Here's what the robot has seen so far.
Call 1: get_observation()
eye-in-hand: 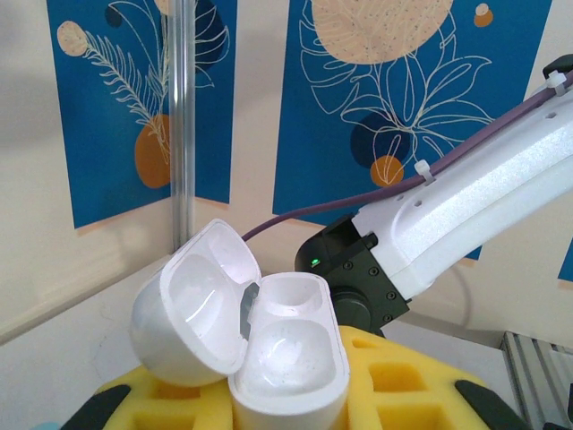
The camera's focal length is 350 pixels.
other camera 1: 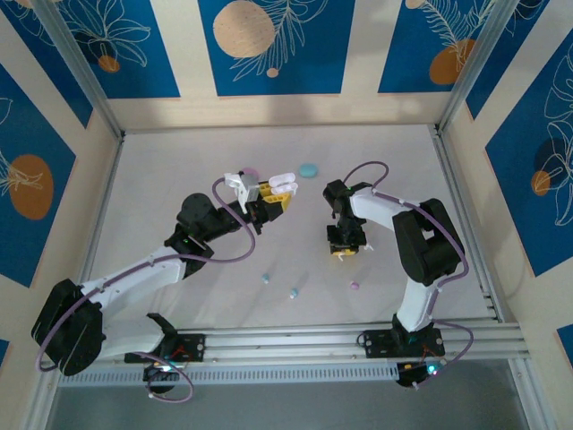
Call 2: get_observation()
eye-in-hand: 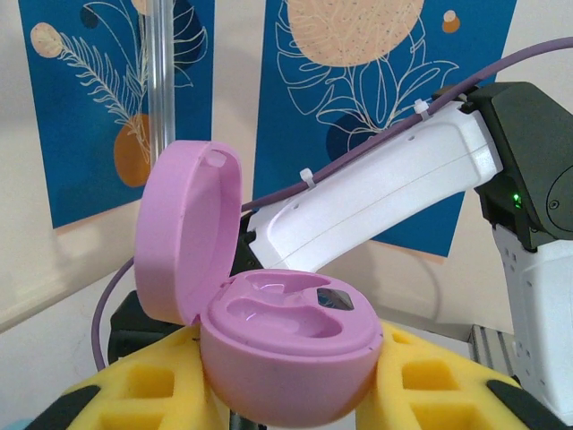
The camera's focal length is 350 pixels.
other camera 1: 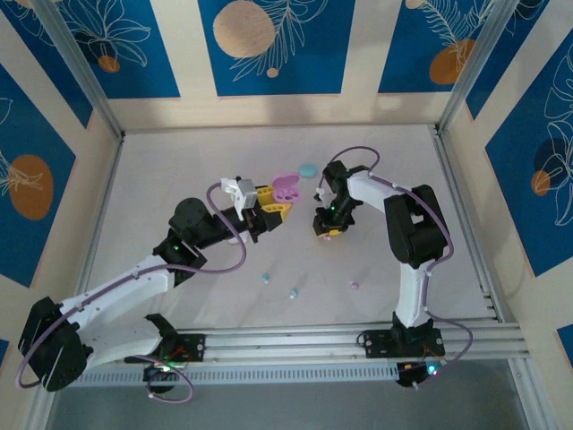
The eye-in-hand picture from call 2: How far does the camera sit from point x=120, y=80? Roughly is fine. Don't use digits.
six hundred ninety-two millimetres

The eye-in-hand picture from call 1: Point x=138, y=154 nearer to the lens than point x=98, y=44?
no

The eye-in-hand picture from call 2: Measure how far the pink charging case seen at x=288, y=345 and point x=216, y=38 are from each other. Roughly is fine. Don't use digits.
seven hundred sixty-seven millimetres

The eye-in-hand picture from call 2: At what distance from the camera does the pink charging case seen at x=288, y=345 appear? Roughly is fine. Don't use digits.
sixty-nine millimetres

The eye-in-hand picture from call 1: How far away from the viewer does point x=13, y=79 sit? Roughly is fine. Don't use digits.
four hundred eighty-three millimetres

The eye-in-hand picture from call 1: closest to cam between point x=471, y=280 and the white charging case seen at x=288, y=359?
the white charging case seen at x=288, y=359

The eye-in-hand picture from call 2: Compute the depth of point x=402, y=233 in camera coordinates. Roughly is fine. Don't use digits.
six hundred eighty-six millimetres

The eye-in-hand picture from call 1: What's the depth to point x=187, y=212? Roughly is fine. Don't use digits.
eight hundred sixty millimetres

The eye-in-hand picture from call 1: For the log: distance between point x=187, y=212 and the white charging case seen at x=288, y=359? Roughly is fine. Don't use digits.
eight hundred thirty-five millimetres

